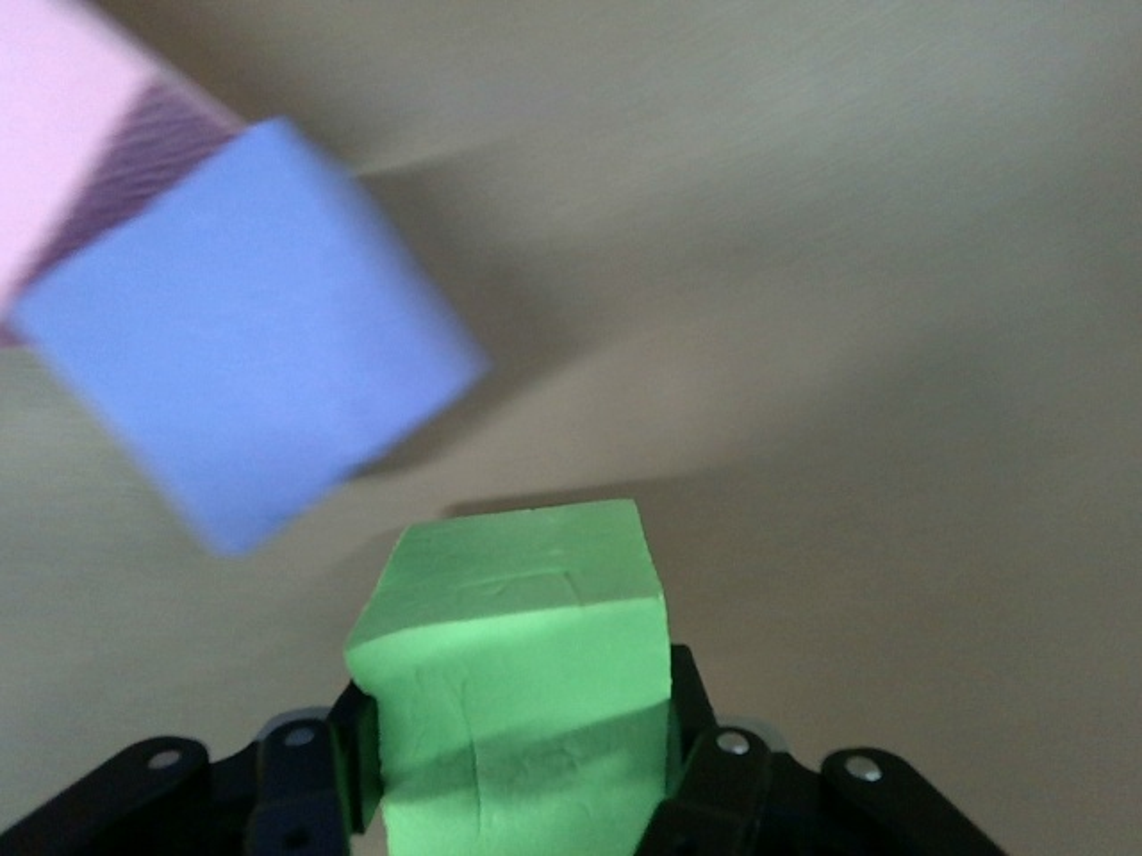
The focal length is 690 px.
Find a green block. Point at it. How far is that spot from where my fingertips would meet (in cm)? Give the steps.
Where the fingertips would meet: pixel (533, 697), depth ≈ 16.4 cm
Green block: pixel (509, 642), depth ≈ 12.2 cm
Ahead = object depth - fingertip depth = 12.2 - 16.4 = -4.2 cm
Right of the fingertips ≈ -0.2 cm
Down from the fingertips ≈ -2.6 cm
Distance = √(ahead² + right² + down²) = √((-4.2)² + (-0.2)² + (-2.6)²) = 4.9 cm
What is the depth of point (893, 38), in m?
0.18
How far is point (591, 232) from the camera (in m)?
0.18
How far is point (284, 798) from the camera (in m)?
0.09
